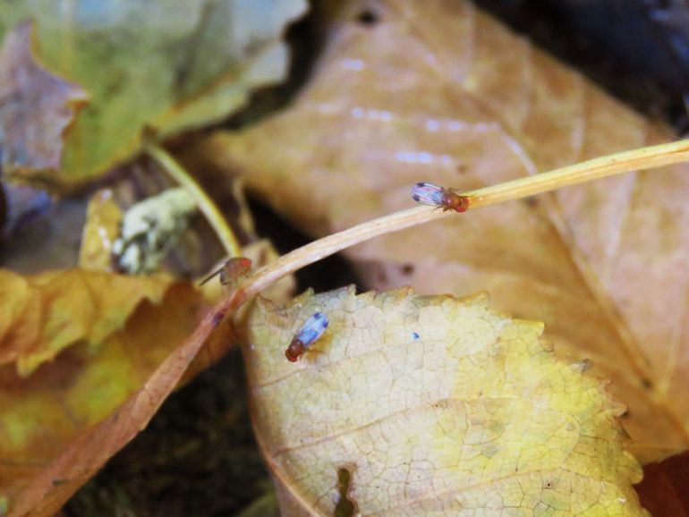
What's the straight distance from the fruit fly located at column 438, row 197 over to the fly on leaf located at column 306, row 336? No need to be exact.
Best guess: 1 centimeter.

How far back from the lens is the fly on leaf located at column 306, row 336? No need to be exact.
Estimated at 5 centimeters.

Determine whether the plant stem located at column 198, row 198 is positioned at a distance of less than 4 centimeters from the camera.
No.

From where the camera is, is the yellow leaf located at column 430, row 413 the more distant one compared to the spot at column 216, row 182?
No.

